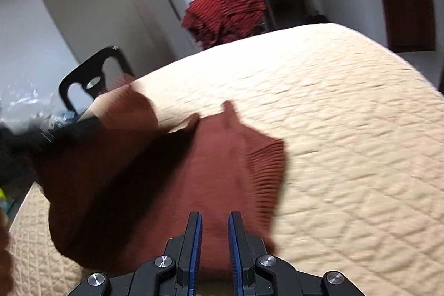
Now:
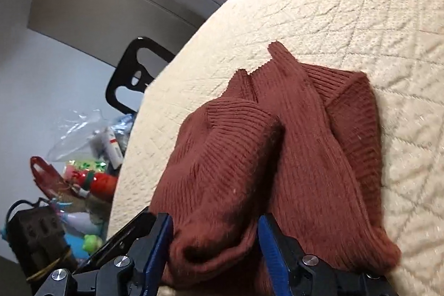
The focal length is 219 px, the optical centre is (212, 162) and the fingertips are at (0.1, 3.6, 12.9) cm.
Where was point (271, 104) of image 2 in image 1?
[209, 142]
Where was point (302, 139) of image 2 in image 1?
[225, 170]
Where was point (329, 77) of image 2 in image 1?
[258, 138]
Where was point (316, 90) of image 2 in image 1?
[245, 143]
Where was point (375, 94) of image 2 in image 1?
[287, 157]
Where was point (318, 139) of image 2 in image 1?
[237, 174]
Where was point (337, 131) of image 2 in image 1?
[251, 172]
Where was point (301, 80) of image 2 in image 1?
[237, 133]
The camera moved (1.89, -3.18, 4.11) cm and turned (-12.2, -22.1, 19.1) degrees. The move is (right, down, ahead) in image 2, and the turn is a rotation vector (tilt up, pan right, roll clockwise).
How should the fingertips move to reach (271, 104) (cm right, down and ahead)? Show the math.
Match in image 1: (209, 142)
Lens distortion: too large to triangulate
Depth ≈ 16.6 cm
Right of the camera ≈ 4.7 cm
Down from the camera ≈ -4.6 cm
From the fingertips = (right, down, depth) - fingertips = (4.7, -4.6, 16.6) - (0.1, 3.6, 12.9) = (4.6, -8.2, 3.7) cm
Between the fingers? no
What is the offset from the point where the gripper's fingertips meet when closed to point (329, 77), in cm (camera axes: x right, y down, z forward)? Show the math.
Match in image 1: (258, 138)
Lens distortion: too large to triangulate
Depth ≈ 13.0 cm
Right of the camera ≈ 8.2 cm
Down from the camera ≈ -6.0 cm
From the fingertips = (right, down, depth) - fingertips = (8.2, -6.0, 13.0) - (0.1, 3.6, 12.9) = (8.1, -9.6, 0.1) cm
Between the fingers? no
